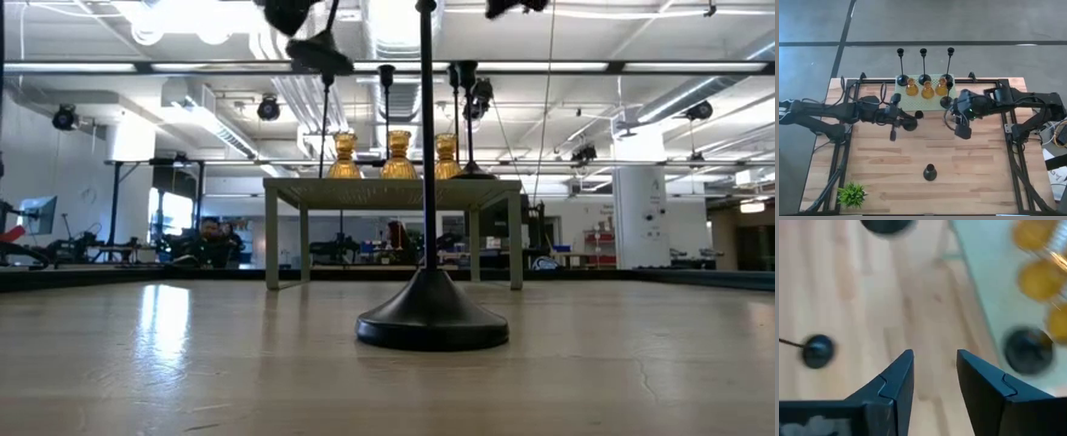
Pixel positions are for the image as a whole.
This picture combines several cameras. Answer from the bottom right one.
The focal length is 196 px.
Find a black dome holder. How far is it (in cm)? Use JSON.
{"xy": [1028, 349], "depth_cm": 25.5}
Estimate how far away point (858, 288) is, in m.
0.435
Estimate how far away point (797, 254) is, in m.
0.453
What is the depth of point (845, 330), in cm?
40.9
